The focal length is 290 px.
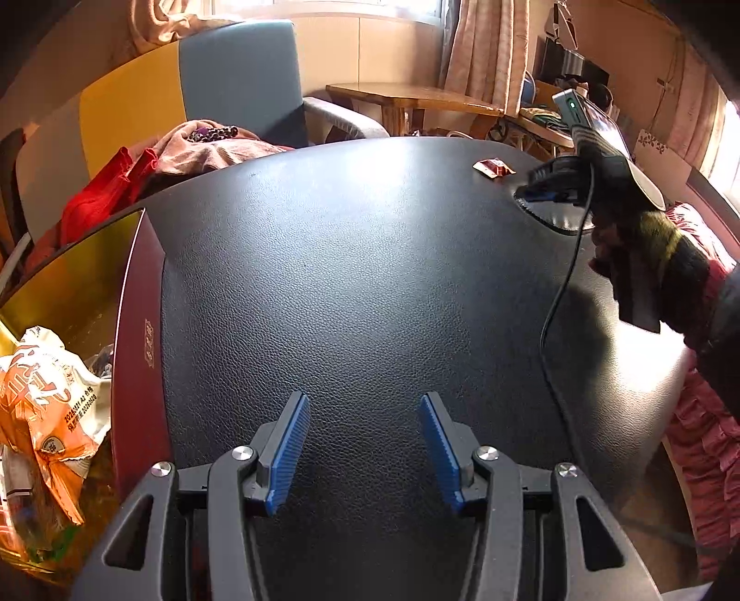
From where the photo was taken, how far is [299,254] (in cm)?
22.2

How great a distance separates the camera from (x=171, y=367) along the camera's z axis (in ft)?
0.511

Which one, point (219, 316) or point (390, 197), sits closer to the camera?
point (219, 316)

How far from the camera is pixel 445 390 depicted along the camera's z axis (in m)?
0.155

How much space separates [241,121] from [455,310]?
2.920ft

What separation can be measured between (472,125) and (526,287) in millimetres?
1063

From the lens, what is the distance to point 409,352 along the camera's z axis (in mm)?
171

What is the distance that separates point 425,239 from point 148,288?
229mm

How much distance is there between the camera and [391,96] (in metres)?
0.621

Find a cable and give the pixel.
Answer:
[568, 279]

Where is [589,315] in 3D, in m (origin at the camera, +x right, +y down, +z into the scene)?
(0.201, -0.008, 0.194)

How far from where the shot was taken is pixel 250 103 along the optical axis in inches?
24.89

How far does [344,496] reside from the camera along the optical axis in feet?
0.394

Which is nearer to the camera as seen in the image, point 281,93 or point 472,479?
point 472,479

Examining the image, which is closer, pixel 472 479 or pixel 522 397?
pixel 472 479

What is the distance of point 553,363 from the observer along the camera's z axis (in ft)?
0.544

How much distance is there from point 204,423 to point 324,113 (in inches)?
30.65

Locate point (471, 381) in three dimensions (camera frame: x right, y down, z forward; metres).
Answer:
(0.065, 0.035, 0.159)
